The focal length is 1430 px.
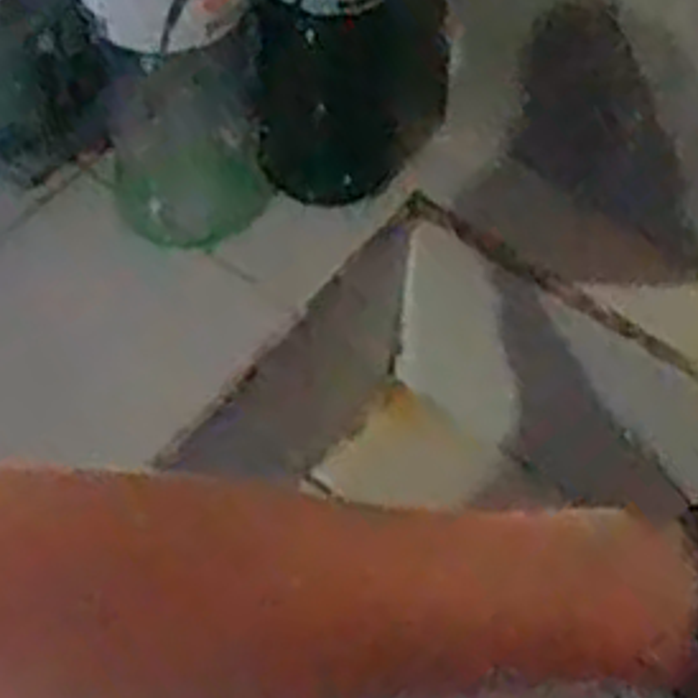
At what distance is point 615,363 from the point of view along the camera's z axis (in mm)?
890

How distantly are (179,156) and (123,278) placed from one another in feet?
0.26

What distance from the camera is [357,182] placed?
900 millimetres

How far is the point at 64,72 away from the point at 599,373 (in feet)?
1.23

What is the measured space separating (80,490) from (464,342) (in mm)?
701

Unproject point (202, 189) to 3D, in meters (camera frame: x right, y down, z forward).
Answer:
(-0.089, -0.098, 0.880)

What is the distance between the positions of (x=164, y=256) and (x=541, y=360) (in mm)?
245

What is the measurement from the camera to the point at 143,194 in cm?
87.1

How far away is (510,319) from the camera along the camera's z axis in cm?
91.7

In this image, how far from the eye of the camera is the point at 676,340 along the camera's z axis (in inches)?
34.40

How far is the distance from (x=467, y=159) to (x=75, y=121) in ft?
0.81

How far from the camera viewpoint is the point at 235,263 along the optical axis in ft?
2.86

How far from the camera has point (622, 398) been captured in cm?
88.5

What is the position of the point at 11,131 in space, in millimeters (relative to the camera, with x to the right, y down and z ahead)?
(-202, -131, 869)

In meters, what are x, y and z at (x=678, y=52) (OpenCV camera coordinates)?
(0.182, -0.164, 0.769)

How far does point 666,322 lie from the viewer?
87.8 centimetres

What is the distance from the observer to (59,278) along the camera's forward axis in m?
0.87

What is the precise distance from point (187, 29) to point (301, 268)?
183mm
